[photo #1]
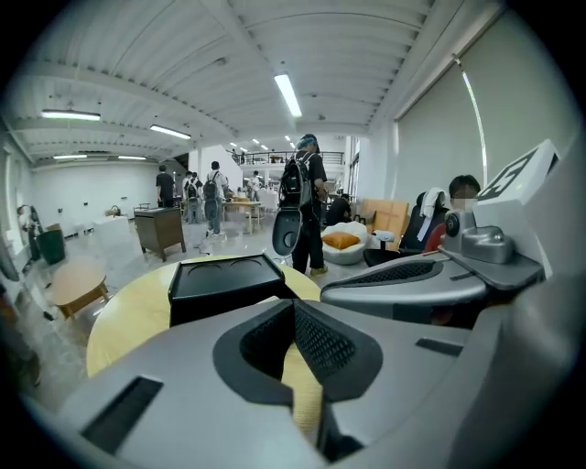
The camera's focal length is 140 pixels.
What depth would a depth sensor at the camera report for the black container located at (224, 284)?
about 0.3 m

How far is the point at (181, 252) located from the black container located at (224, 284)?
about 2.5 m

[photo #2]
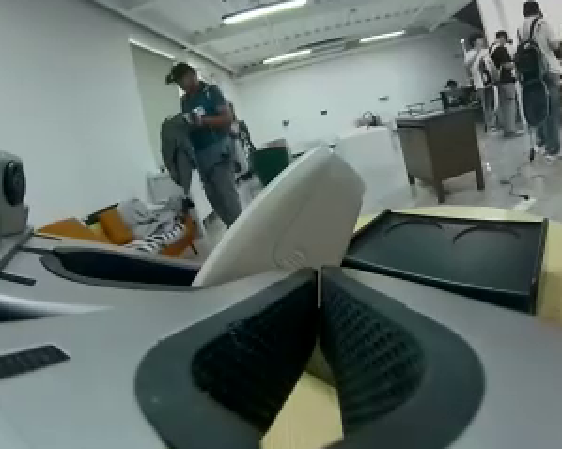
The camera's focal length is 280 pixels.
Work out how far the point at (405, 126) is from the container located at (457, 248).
about 2.6 m

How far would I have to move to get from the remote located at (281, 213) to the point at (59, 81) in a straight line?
about 2.9 m

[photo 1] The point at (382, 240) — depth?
about 1.4 m

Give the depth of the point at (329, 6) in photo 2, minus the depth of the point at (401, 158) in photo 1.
1.5 m

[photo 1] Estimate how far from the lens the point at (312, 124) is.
about 3.2 m

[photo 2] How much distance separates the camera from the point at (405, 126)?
about 2.5 m

